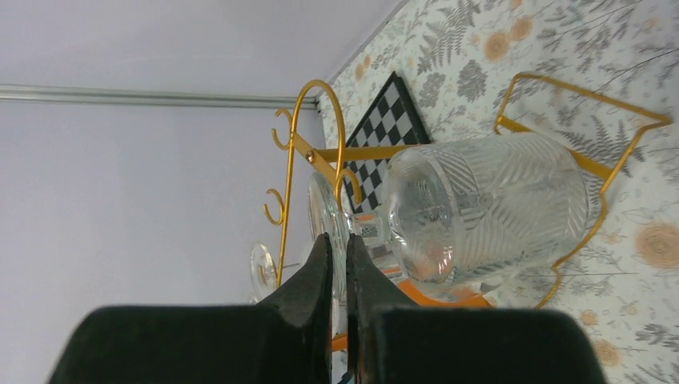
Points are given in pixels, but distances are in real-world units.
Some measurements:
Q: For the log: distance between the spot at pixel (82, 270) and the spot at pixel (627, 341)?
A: 1.014 m
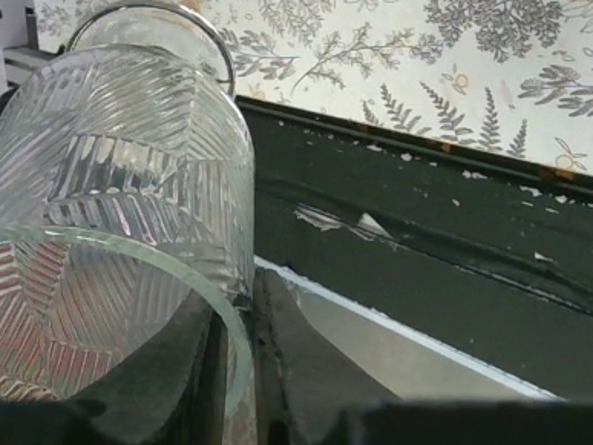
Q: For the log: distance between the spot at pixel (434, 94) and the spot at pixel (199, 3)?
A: 0.228 m
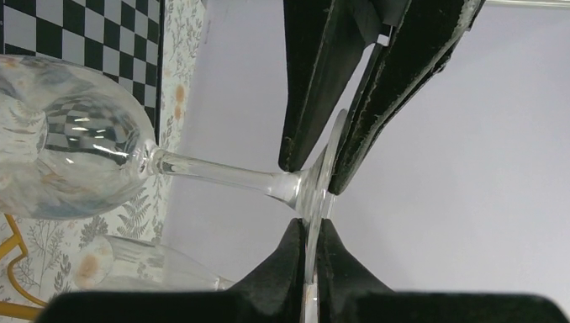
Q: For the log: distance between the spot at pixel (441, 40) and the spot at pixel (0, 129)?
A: 0.152 m
